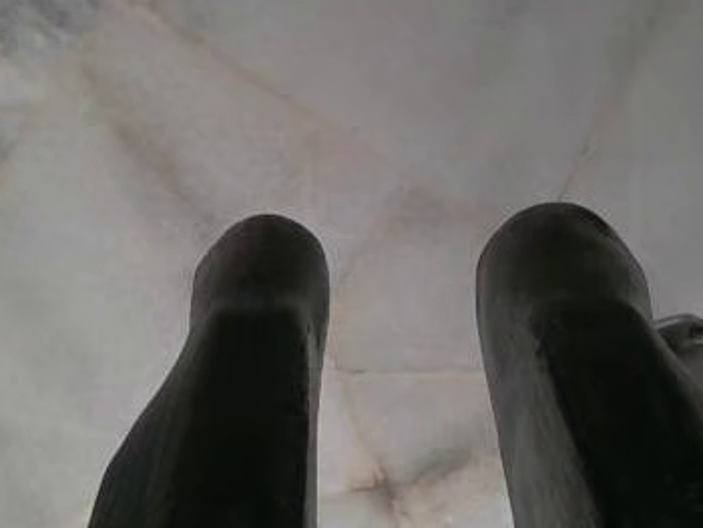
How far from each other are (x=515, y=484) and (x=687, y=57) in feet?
1.661

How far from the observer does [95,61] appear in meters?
0.588

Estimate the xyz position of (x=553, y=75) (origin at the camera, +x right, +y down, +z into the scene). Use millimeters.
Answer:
(134, -125, 536)

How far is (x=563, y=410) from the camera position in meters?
0.066

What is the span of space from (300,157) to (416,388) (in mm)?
181

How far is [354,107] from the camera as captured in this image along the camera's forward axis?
0.559 meters

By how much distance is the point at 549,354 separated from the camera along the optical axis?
0.070m

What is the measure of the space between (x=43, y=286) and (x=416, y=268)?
0.285m

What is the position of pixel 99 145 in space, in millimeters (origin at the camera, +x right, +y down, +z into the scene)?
(-182, -86, 586)

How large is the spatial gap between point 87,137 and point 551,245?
54.9 centimetres

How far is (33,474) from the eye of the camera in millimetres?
648

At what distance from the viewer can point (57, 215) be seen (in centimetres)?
60.6

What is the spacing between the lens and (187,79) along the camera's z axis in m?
0.577

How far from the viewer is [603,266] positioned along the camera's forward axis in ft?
0.273

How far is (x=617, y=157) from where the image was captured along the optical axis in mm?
535

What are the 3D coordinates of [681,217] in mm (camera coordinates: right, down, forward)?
(215, -30, 531)

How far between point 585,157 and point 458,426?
20.5 centimetres

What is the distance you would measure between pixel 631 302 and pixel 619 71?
493mm
